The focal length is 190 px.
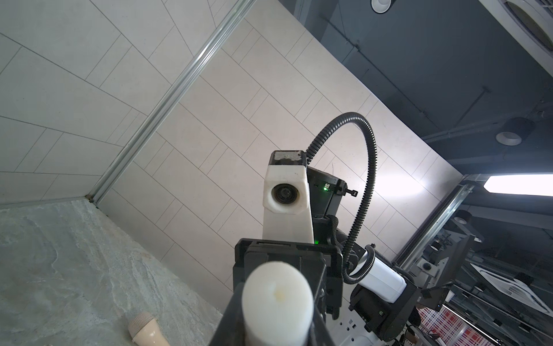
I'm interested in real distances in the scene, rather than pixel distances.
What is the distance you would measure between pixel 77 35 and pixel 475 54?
2870 millimetres

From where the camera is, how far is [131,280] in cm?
52.1

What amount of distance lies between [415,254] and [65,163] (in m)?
1.160

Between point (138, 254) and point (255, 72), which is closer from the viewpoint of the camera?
point (138, 254)

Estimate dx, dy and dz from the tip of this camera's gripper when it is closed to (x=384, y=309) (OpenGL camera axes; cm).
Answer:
(23.6, -18.2, -29.0)

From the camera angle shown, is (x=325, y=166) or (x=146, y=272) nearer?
(x=146, y=272)

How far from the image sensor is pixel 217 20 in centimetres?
64.8

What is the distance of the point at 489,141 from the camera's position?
2.153 metres

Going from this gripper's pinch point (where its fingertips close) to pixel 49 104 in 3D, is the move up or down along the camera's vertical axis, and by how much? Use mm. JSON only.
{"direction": "up", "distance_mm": 212}

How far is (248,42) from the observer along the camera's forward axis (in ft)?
2.347

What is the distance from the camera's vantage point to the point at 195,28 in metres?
0.599

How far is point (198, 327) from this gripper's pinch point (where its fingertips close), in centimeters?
60.1

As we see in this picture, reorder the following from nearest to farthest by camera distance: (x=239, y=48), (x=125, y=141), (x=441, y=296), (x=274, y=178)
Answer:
(x=274, y=178) < (x=441, y=296) < (x=125, y=141) < (x=239, y=48)

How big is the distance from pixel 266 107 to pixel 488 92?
2.645 m

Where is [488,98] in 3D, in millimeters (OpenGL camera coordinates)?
(2304, 837, -2015)

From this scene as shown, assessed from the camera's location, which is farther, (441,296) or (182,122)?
(182,122)

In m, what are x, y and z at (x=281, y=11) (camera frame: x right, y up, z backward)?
(0.054, 0.598, -0.717)

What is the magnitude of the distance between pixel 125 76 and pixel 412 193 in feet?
3.331

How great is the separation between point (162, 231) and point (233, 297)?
2.465 feet

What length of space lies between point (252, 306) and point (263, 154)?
684mm

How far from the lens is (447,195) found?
0.750m

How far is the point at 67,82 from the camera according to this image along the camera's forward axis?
412 mm

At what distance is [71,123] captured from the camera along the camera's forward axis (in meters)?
0.474

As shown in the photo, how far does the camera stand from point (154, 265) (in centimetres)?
62.5

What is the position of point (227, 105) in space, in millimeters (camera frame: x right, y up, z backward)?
(-150, 274, -720)

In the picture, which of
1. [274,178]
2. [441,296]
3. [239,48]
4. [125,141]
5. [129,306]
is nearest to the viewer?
[274,178]

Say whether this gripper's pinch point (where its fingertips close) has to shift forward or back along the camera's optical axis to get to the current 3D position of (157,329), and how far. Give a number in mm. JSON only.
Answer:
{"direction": "forward", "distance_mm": 324}
